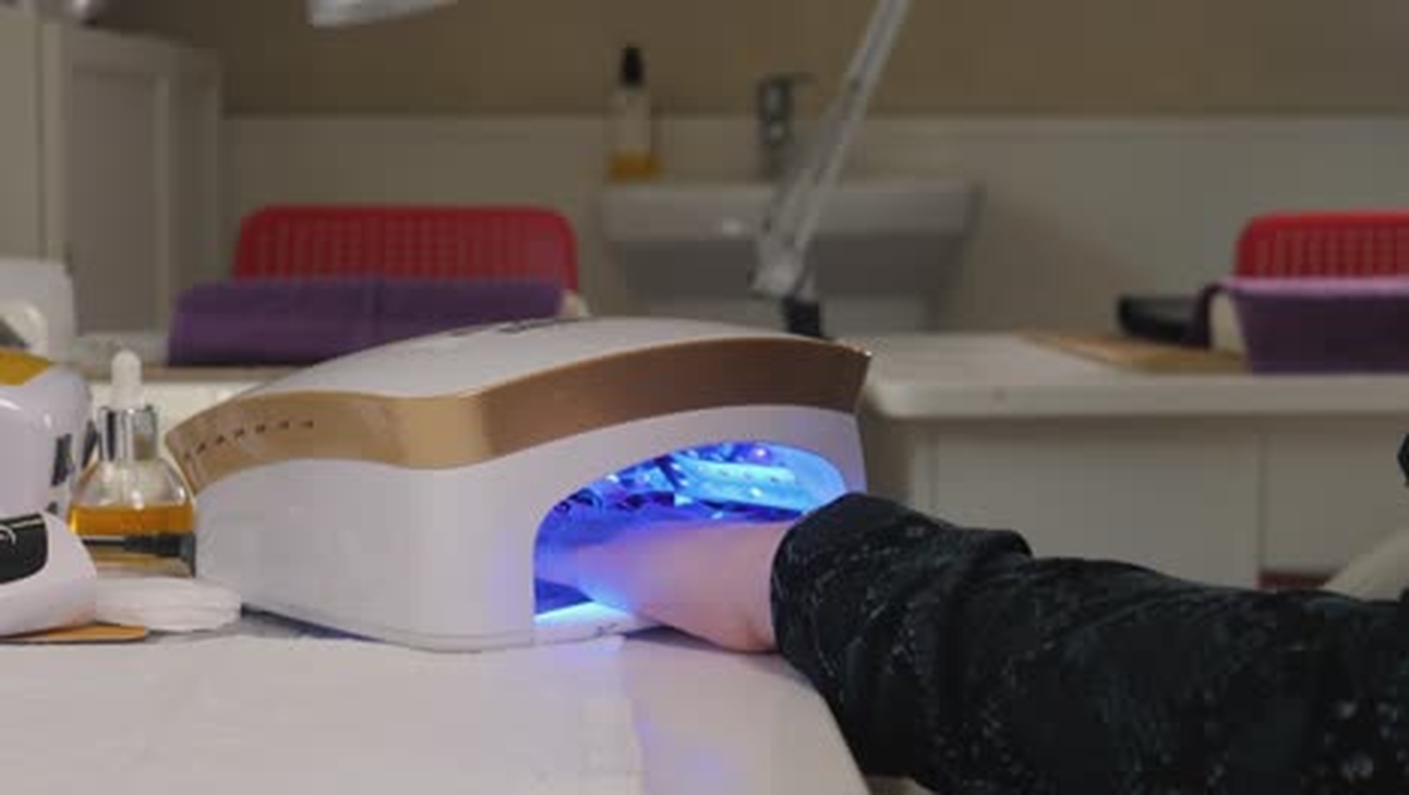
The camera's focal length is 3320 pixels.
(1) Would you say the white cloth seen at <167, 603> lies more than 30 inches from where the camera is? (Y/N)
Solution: Y
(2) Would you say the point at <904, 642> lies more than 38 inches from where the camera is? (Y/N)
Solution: Y
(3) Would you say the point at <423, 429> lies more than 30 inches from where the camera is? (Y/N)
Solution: Y
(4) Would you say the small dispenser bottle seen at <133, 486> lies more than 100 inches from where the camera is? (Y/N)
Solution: N
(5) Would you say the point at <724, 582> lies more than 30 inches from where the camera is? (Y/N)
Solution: Y
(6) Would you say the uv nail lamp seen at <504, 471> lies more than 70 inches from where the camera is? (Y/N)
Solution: N
